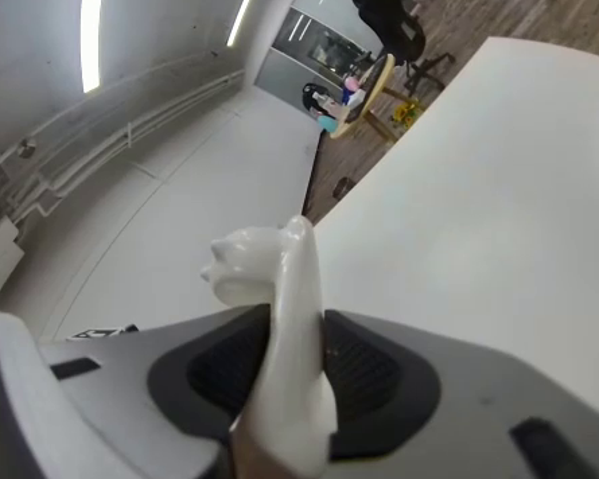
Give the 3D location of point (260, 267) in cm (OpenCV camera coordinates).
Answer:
(-2.2, 1.6, 11.6)

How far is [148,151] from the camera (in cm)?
243.4

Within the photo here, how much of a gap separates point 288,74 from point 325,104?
14.919 feet

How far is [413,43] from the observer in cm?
103.7

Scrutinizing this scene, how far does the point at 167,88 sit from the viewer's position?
108.74 inches

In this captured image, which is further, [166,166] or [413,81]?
[166,166]

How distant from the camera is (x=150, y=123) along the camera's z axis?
84.05 inches

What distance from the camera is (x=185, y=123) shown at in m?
2.98

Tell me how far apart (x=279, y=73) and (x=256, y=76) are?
638mm

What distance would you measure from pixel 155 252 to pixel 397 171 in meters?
2.53

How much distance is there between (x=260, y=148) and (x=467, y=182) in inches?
155.07

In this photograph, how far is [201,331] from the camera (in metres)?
0.08

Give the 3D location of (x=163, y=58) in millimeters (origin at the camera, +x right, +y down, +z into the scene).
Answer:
(-2531, -3201, 2346)

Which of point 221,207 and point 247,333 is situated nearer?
point 247,333

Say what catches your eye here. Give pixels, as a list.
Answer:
- soap dish (290, 306)

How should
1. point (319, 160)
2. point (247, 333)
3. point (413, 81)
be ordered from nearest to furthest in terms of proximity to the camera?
point (247, 333)
point (413, 81)
point (319, 160)

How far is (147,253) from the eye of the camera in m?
2.00

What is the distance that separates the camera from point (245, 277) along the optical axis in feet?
0.38
